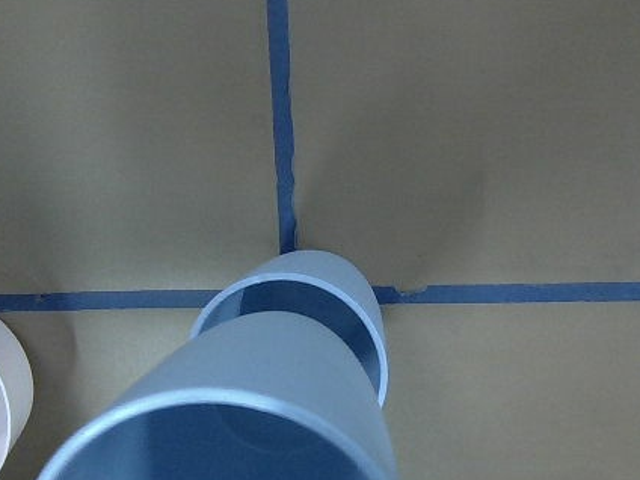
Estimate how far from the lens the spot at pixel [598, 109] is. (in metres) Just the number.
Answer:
0.33
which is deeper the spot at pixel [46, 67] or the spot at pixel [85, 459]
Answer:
spot at pixel [46, 67]
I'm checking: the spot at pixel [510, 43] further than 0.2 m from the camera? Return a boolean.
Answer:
true
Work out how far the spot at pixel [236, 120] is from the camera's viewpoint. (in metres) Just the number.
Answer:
0.36
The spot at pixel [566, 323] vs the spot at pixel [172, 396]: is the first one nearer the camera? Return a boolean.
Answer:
false
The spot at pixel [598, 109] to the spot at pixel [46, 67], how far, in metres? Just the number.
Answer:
0.27
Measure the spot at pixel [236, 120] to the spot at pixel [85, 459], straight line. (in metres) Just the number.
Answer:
0.22
